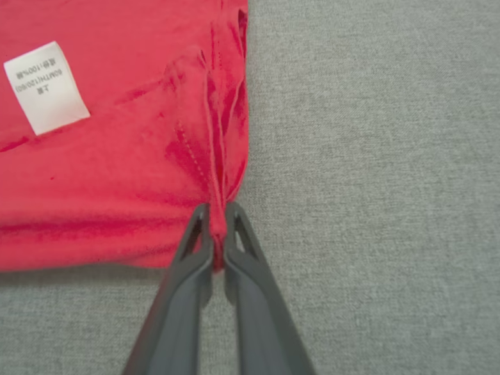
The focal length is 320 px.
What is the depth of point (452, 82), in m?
0.162
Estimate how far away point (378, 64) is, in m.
0.173
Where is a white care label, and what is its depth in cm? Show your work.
Position in the image: (40, 77)
Edge pixels: (29, 52), (61, 126)
Span in pixels = √((61 − 29)² + (126 − 52)²) = 81 px
True span ≈ 3.5 cm
Depth = focal length × true span / span in pixels = 320 × 3.5 / 81 = 13.8 cm
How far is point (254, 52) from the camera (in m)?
0.186
